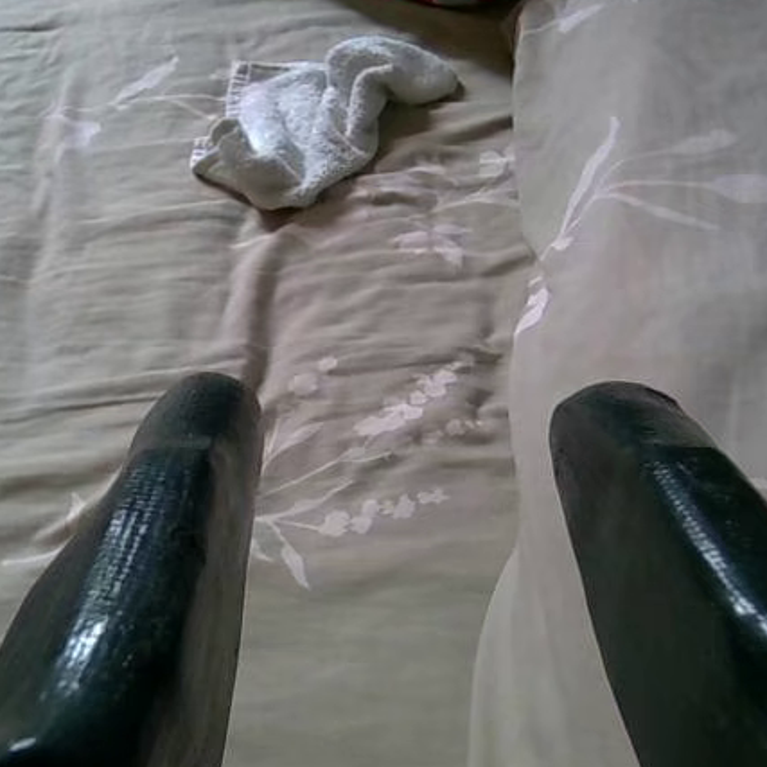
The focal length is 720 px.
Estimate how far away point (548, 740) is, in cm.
22.5
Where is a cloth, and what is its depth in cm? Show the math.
Pixel: (317, 115)
Edges: (217, 184), (396, 38)
Span in the image = sqrt((396 - 217)**2 + (184 - 38)**2) = 231 px
Physical span ~ 18.4 cm
Depth = focal length * physical span / span in the image = 720 * 18.4 / 231 = 57.4 cm
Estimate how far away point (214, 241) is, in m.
0.51
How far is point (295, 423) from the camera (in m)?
0.41
